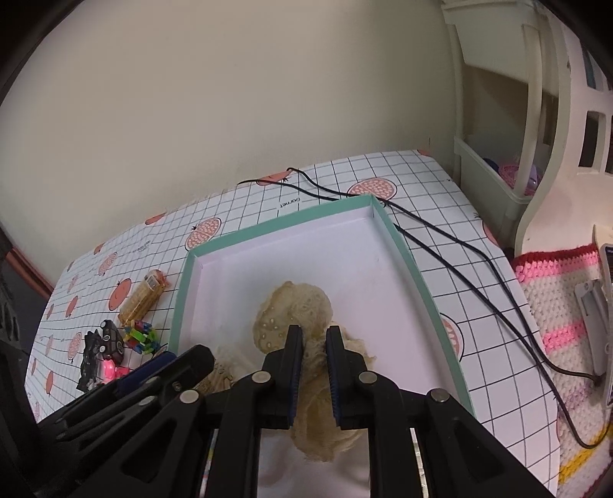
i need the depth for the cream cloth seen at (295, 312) About 13.4 centimetres from the camera.
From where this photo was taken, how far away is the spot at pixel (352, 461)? The camera is 12.2 centimetres from the spot at pixel (352, 461).
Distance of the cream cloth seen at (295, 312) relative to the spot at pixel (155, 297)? Approximately 24.4 centimetres.
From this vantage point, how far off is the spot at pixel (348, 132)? The spot at pixel (348, 132) sits about 37.4 centimetres away.
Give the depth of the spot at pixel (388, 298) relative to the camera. Depth: 19.6 centimetres.
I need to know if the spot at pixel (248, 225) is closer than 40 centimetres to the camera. Yes.
